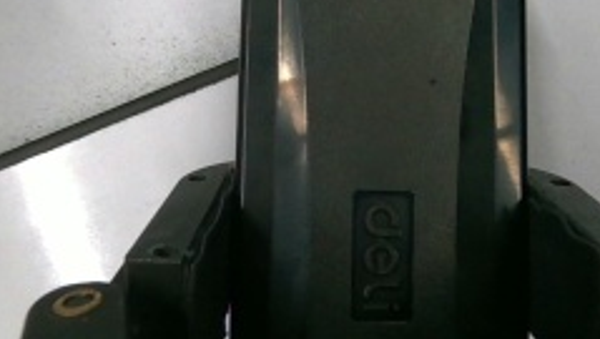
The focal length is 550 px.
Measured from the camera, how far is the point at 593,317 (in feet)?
0.208

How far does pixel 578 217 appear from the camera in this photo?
72 millimetres

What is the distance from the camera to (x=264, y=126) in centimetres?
8.1

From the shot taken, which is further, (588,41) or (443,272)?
(588,41)

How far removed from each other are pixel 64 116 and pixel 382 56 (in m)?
0.080

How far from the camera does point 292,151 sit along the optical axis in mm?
79

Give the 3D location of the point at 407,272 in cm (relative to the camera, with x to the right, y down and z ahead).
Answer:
(1.5, 1.5, 7.7)

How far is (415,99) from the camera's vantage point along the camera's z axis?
79mm

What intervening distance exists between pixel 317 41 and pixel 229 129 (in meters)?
0.046

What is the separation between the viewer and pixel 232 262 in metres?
0.081

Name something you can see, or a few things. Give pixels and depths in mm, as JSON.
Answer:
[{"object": "box", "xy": [382, 51], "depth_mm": 80}]

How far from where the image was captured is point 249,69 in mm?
82

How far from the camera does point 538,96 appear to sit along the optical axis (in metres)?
0.127

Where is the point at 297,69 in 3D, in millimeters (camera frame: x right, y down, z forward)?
(0, -15, 81)

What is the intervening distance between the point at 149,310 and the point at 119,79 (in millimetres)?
76

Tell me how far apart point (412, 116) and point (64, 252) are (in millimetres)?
82

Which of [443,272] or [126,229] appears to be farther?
[126,229]

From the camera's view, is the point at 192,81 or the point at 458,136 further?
the point at 192,81
